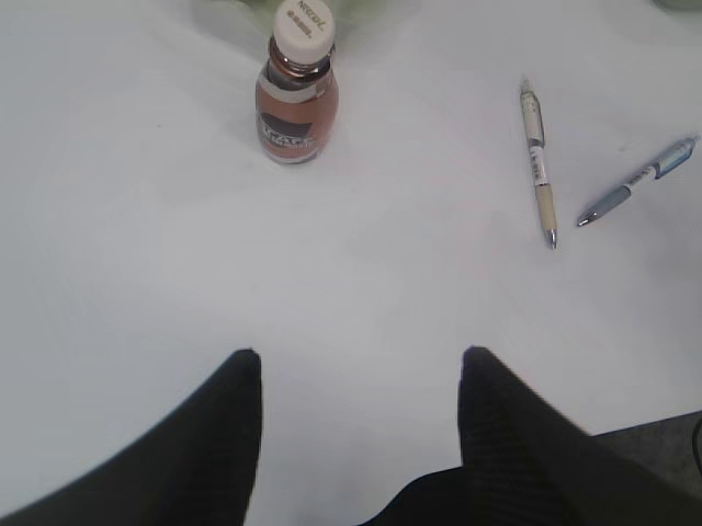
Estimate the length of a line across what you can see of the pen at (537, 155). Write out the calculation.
Actual span ≈ 15.1 cm
Endpoints: (526, 80), (552, 248)
Span in the image = √((552 − 526)² + (248 − 80)²) = 170 px
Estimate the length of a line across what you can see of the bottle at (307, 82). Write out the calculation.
Actual span ≈ 4.9 cm
Endpoints: (258, 82), (335, 82)
Span in the image = 335 − 258 = 77 px
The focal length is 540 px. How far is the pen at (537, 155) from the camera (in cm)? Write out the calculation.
Distance = focal length × actual span / span in the image = 540 × 15.1 / 170 = 48.0 cm
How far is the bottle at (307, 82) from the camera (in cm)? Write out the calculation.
Distance = focal length × actual span / span in the image = 540 × 4.9 / 77 = 34.4 cm
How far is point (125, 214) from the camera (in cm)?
41.5
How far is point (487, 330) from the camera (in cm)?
44.3
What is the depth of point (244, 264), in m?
0.42
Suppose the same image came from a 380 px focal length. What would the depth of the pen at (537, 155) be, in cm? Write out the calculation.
Distance = focal length × actual span / span in the image = 380 × 15.1 / 170 = 33.8 cm
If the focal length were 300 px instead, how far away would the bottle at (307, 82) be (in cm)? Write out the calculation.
Distance = focal length × actual span / span in the image = 300 × 4.9 / 77 = 19.1 cm
